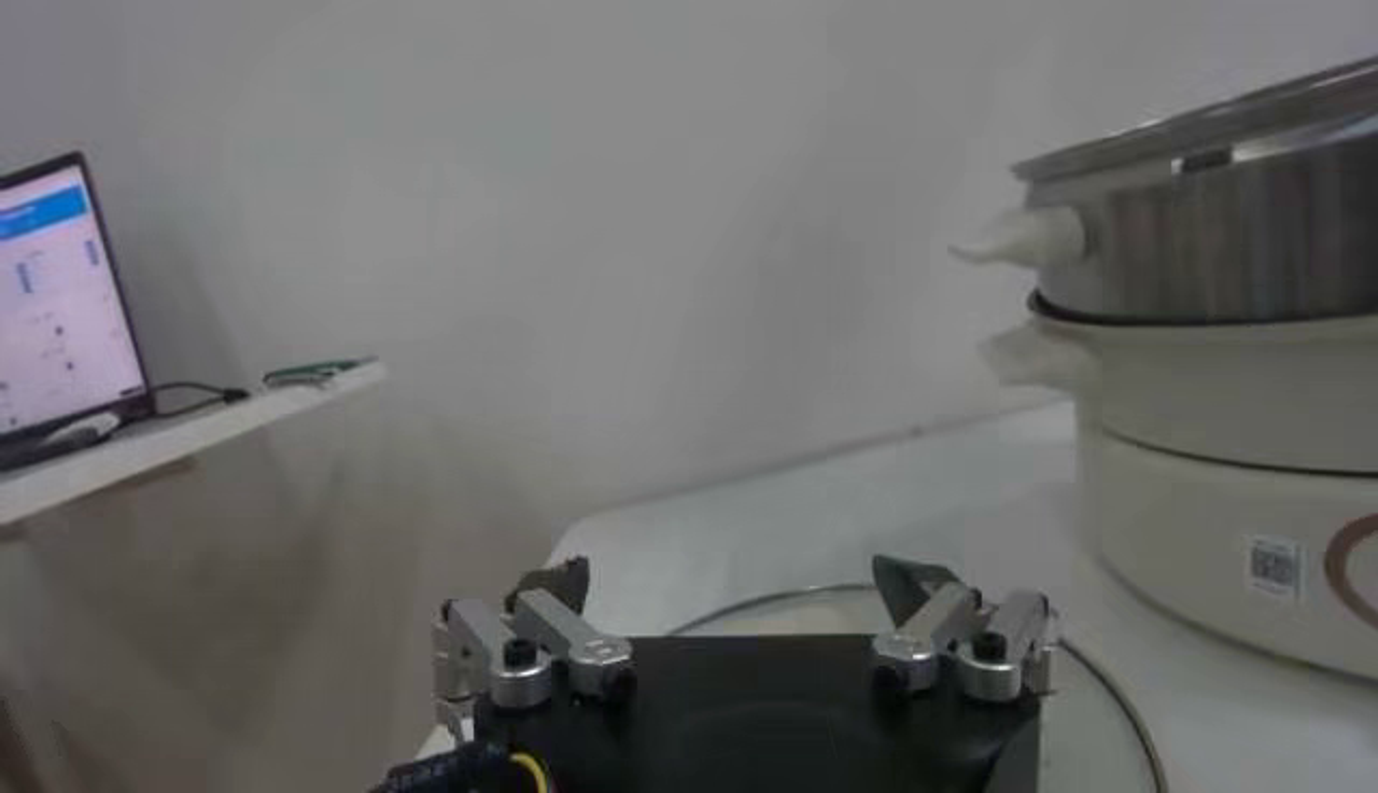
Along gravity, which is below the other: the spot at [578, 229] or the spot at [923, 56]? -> the spot at [578, 229]
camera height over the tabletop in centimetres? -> around 22.9 centimetres
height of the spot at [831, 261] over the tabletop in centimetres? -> around 17.7 centimetres
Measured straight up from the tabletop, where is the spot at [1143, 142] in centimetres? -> around 21.6 centimetres
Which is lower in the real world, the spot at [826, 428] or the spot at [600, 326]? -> the spot at [826, 428]
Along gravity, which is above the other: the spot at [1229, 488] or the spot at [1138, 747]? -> the spot at [1229, 488]
